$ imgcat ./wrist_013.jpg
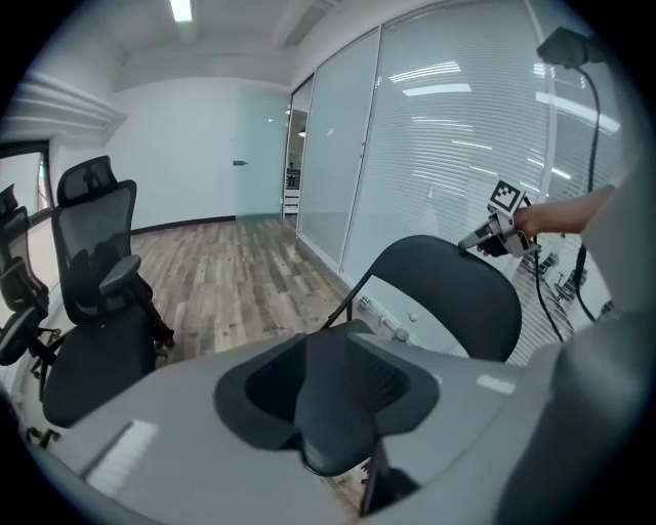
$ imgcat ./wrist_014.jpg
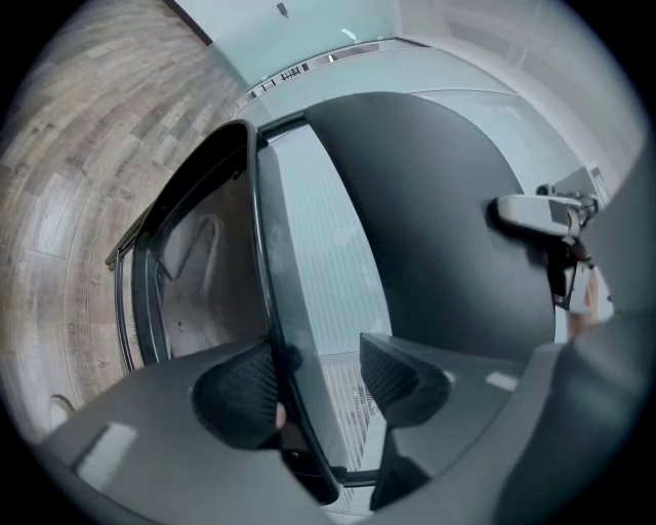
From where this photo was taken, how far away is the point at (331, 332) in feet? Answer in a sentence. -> The camera sees the point at (331, 332) at a depth of 1.5 ft.
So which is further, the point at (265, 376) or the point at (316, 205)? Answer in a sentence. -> Of the point at (265, 376) and the point at (316, 205), the one with the larger depth is the point at (316, 205).
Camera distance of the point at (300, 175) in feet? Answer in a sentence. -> Seen from the camera, the point at (300, 175) lies at a depth of 1.9 ft.
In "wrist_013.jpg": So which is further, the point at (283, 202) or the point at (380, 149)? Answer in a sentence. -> Out of the point at (283, 202) and the point at (380, 149), the one further from the camera is the point at (283, 202).
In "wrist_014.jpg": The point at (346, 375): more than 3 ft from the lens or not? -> no
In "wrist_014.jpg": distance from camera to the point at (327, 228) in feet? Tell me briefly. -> The point at (327, 228) is at a depth of 1.6 ft.
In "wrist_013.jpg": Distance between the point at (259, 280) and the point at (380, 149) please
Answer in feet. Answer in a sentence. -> Taking depth into account, the point at (259, 280) and the point at (380, 149) are 4.3 ft apart.
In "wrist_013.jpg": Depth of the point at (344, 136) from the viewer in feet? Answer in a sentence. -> The point at (344, 136) appears at a camera distance of 3.4 ft.
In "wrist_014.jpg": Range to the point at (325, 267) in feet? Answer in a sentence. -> The estimated depth of the point at (325, 267) from the camera is 1.6 ft.
